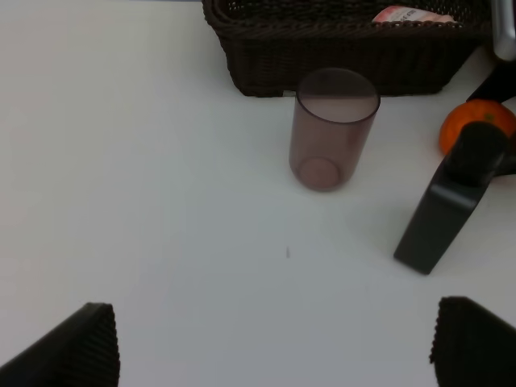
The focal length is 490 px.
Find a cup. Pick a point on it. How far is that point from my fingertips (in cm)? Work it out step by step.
Where the fingertips would meet: pixel (275, 314), depth ≈ 12.4 cm
Cup: pixel (332, 130), depth ≈ 38.6 cm
Forward = object depth − fingertip depth = 38.6 − 12.4 = 26.2 cm
Right of the fingertips ≈ 5.2 cm
Down from the fingertips ≈ -8.2 cm
Straight-line distance = √(forward² + right² + down²) = √(26.2² + 5.2² + (-8.2)²) = 27.9 cm
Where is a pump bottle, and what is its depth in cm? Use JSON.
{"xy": [451, 202], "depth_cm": 33.8}
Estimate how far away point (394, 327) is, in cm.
38.5
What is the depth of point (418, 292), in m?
0.405
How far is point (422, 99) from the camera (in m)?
0.544
